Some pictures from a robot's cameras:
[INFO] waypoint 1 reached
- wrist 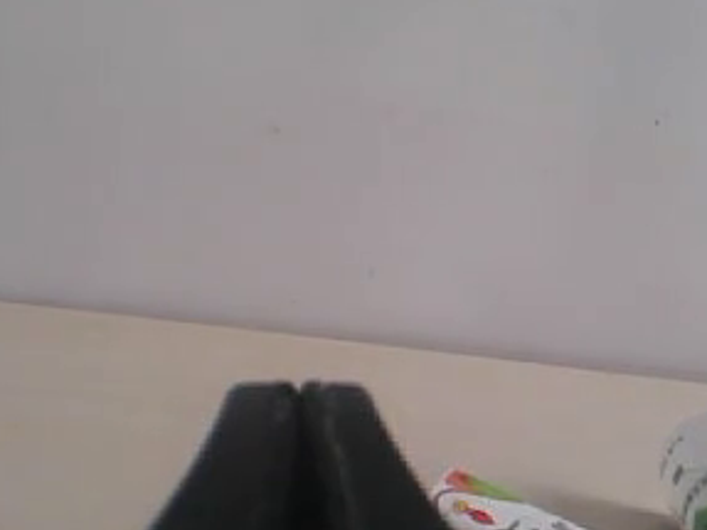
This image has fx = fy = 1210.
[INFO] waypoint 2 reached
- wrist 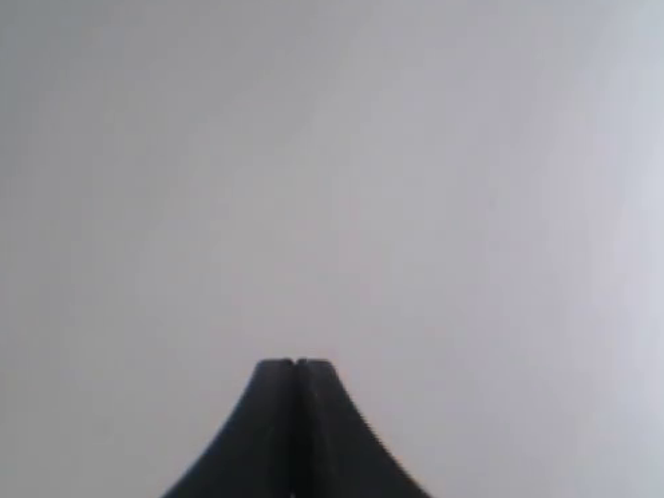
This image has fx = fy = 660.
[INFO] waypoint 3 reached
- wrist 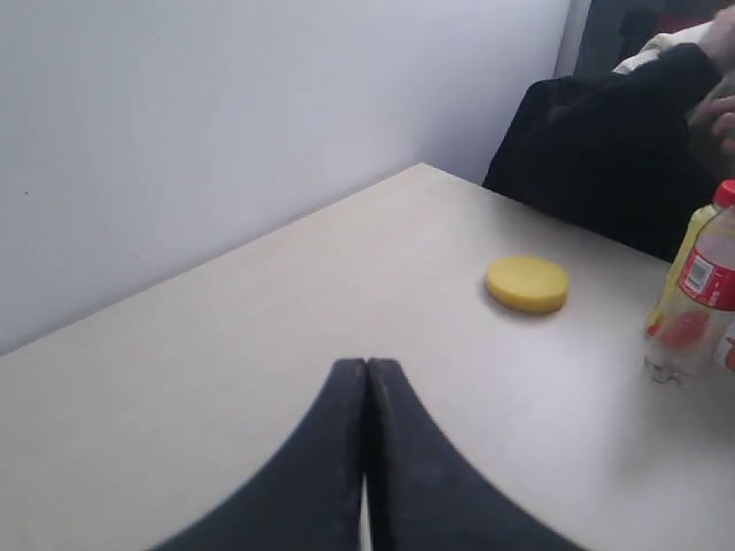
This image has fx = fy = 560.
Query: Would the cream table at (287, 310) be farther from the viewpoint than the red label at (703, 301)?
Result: yes
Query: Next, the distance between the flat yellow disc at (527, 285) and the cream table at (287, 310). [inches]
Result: approx. 11.5in
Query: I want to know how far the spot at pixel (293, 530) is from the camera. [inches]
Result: approx. 2.4in
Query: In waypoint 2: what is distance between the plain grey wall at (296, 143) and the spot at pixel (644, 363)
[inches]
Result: approx. 10.7in
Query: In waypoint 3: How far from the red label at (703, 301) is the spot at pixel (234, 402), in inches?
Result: approx. 17.6in
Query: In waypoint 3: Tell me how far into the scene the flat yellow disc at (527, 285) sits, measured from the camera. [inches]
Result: approx. 27.3in
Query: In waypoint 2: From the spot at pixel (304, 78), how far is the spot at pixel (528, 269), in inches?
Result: approx. 7.4in
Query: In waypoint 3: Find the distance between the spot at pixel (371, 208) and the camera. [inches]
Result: approx. 35.3in
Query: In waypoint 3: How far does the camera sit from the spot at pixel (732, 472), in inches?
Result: approx. 20.1in
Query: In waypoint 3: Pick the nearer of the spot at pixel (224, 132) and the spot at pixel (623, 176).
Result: the spot at pixel (224, 132)
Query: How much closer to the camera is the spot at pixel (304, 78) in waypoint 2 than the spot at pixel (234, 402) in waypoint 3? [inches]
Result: 6.2in
